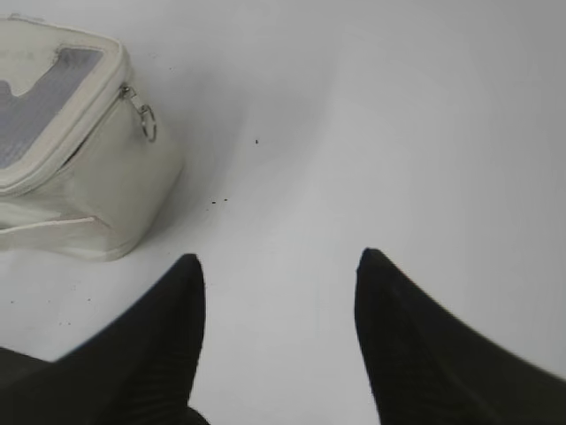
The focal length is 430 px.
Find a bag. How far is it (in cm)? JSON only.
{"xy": [80, 169], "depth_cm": 28.9}
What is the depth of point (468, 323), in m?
0.312
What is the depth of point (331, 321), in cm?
32.7
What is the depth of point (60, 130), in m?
0.276
